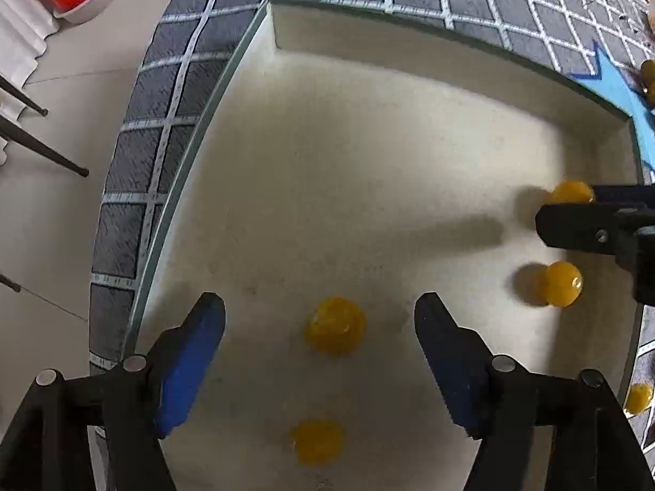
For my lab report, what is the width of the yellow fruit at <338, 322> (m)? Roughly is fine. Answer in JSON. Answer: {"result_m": 0.02}
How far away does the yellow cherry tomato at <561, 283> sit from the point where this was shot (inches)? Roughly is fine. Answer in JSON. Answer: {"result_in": 5}
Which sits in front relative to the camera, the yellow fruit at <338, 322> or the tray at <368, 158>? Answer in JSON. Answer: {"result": "yellow fruit"}
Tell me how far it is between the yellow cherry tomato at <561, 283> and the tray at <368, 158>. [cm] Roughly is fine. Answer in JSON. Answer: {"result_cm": 11}
